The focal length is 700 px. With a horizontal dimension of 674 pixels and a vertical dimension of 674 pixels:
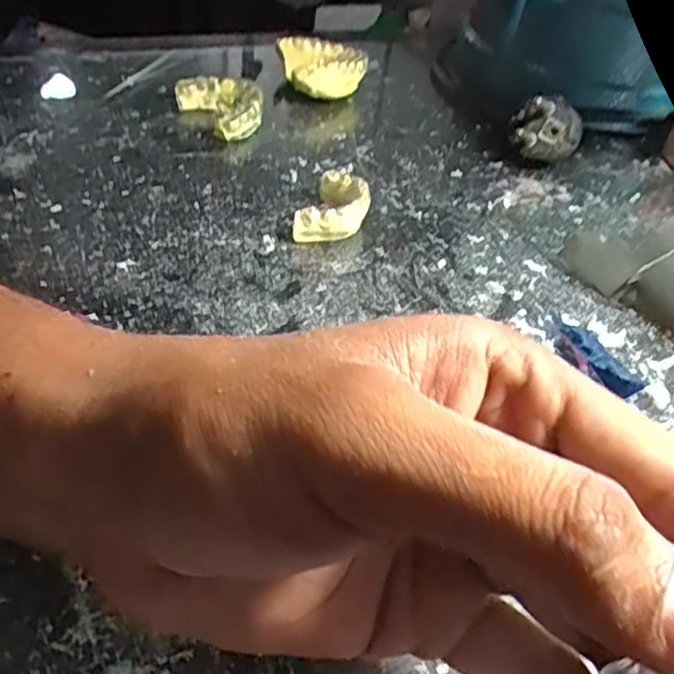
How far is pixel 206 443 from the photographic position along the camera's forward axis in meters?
0.114

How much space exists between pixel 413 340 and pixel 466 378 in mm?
13

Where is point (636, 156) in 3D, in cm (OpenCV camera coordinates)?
(18.8, -11.4, 43.8)

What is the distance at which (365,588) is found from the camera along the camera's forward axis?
0.491 feet

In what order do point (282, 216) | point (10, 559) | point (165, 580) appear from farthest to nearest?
point (282, 216), point (10, 559), point (165, 580)

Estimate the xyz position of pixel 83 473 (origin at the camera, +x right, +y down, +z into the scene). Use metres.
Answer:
(-0.048, 0.026, 0.132)

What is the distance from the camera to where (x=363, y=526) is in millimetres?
109

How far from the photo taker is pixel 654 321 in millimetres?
306

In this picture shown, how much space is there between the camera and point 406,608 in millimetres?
154

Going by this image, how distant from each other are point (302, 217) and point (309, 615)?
20.3 centimetres

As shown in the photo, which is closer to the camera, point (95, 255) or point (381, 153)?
point (95, 255)

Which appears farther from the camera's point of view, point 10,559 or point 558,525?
point 10,559

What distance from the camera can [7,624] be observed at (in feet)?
0.579

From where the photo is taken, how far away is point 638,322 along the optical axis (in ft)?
1.003

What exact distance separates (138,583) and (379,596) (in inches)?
2.02

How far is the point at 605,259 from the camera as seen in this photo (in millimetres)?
320

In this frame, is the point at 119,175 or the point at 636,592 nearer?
the point at 636,592

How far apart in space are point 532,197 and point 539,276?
7.7 cm

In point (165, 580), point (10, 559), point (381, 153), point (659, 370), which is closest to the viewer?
point (165, 580)

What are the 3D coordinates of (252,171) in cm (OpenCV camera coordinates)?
(-4.5, -8.8, 37.0)

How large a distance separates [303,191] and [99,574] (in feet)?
0.818

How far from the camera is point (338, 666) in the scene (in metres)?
0.177

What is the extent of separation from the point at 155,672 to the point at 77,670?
0.74 inches
